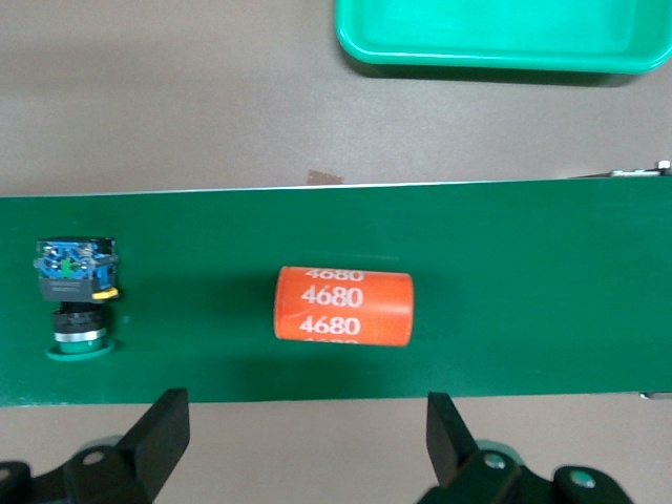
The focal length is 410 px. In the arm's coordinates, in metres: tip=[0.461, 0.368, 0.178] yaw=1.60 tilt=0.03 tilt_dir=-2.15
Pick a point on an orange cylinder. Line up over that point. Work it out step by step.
Orange cylinder: at (342, 305)
Going straight down, the gripper lands at: (322, 345)
Offset right in the image ~ 0.012 m
Offset up in the image ~ 0.026 m
Image right, in the arm's axes = (cos(yaw), sin(yaw)) = (cos(1.60), sin(1.60)) = (-0.029, 1.000)
Image up, in the arm's axes = (-sin(yaw), cos(yaw)) = (-1.000, -0.029)
Move = offset right * image right + offset up * image up = 0.012 * (-0.029, 1.000) + 0.026 * (-1.000, -0.029) = (-0.026, 0.011) m
Goal = tip + move = (0.461, 0.368) + (-0.026, 0.011) = (0.435, 0.379) m
Length of the move = sqrt((-0.026)**2 + 0.011**2) = 0.028 m
Lined up before the move (within 0.02 m)? 0.028 >= 0.02, so no
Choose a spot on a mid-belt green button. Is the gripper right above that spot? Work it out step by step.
Mid-belt green button: at (70, 289)
Going straight down, the gripper lands at: (322, 345)
Offset right in the image ~ -0.162 m
Offset up in the image ~ 0.031 m
Image right, in the arm's axes = (cos(yaw), sin(yaw)) = (cos(1.60), sin(1.60)) = (-0.029, 1.000)
Image up, in the arm's axes = (-sin(yaw), cos(yaw)) = (-1.000, -0.029)
Move = offset right * image right + offset up * image up = -0.162 * (-0.029, 1.000) + 0.031 * (-1.000, -0.029) = (-0.026, -0.163) m
Goal = tip + move = (0.461, 0.368) + (-0.026, -0.163) = (0.435, 0.205) m
Length of the move = sqrt((-0.026)**2 + (-0.163)**2) = 0.165 m
Lined up (within 0.02 m)? 0.165 >= 0.02, so no
